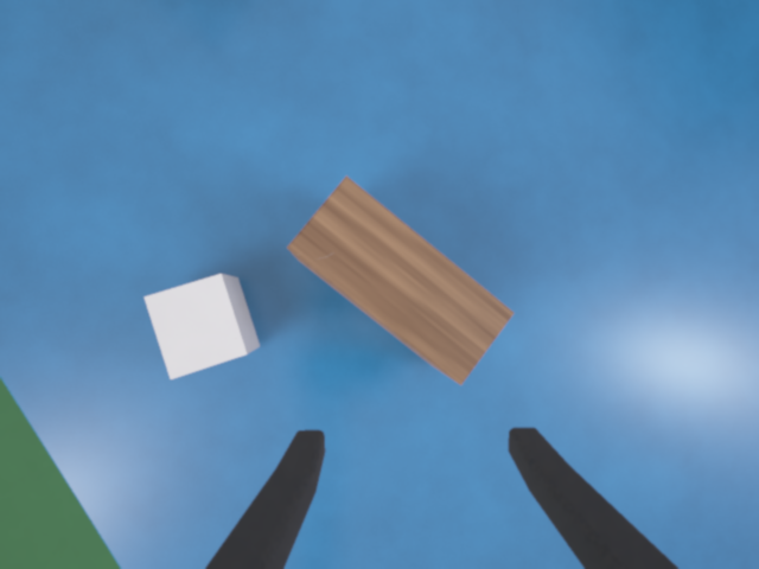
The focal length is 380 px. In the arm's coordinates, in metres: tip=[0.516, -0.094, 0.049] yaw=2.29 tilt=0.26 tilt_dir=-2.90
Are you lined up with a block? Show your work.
Block: pixel (400, 281)
Going straight down, the gripper lands at: (380, 379)
Offset right in the picture ≈ 0.003 m
Offset up in the picture ≈ 0.052 m
Picture right, in the arm's axes = (cos(yaw), sin(yaw)) = (cos(2.29), sin(2.29)) = (-0.659, 0.752)
Picture up, in the arm's axes = (-sin(yaw), cos(yaw)) = (-0.752, -0.659)
Move = offset right × picture right + offset up × picture up = 0.003 × (-0.659, 0.752) + 0.052 × (-0.752, -0.659) = (-0.041, -0.032) m
New position = tip + move = (0.516, -0.094) + (-0.041, -0.032) = (0.475, -0.126) m
Distance to move = √((-0.041)² + (-0.032)²) = 0.052 m
Lined up (within 0.02 m)? 0.052 ≥ 0.02, so no
